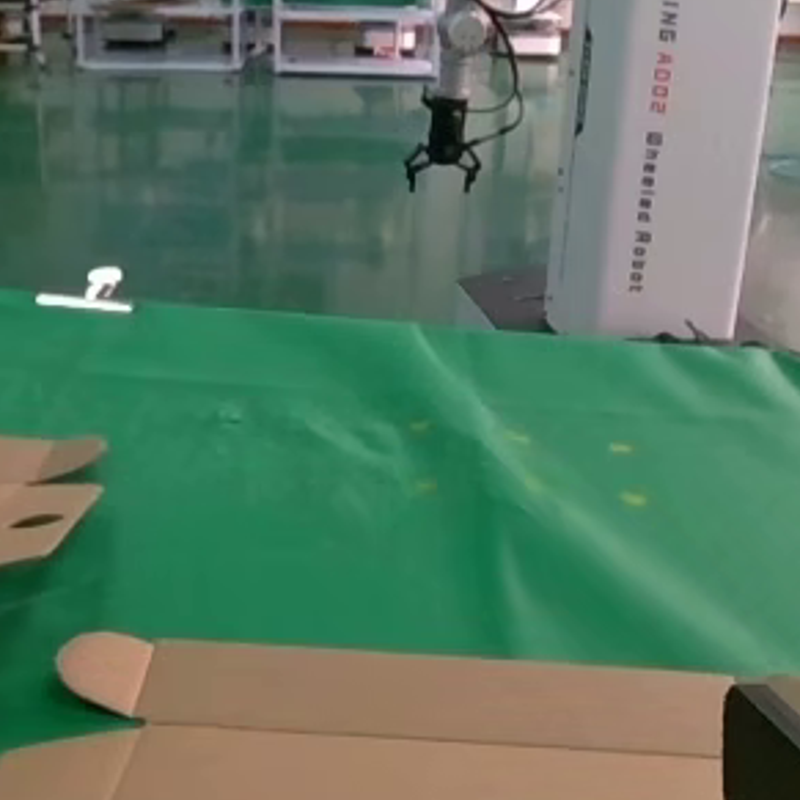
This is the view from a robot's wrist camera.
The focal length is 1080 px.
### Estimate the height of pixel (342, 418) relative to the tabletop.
Approximately 0.0 cm

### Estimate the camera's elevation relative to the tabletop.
Approximately 31.7 cm

